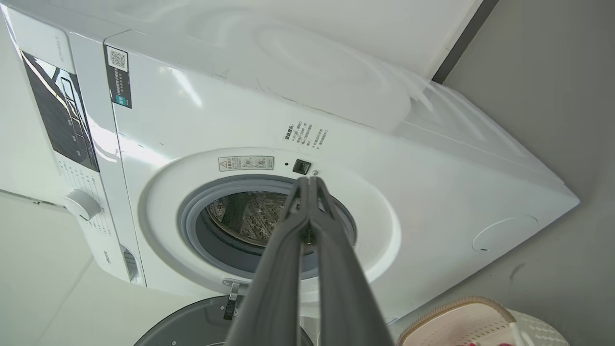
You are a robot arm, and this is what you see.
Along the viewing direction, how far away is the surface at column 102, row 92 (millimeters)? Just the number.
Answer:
261
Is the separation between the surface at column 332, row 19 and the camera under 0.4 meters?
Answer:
no
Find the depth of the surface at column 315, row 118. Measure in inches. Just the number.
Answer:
10.8
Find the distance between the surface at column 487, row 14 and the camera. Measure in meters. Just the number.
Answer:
0.685
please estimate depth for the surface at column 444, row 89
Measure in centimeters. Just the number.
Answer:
72.2
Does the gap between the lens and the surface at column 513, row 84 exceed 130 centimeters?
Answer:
no
